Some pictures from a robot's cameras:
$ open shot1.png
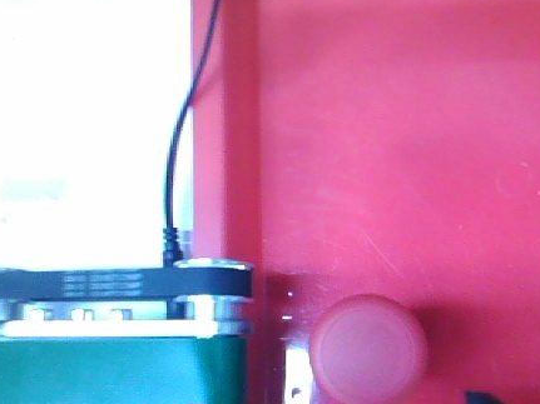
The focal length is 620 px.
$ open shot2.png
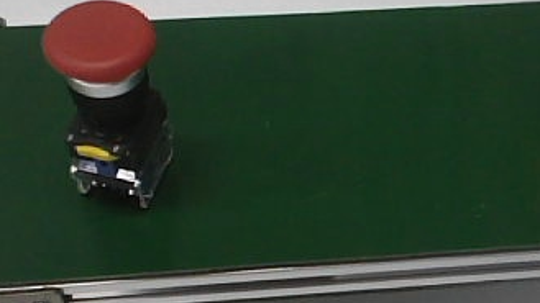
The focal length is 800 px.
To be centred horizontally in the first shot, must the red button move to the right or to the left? Left.
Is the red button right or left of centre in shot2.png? Left.
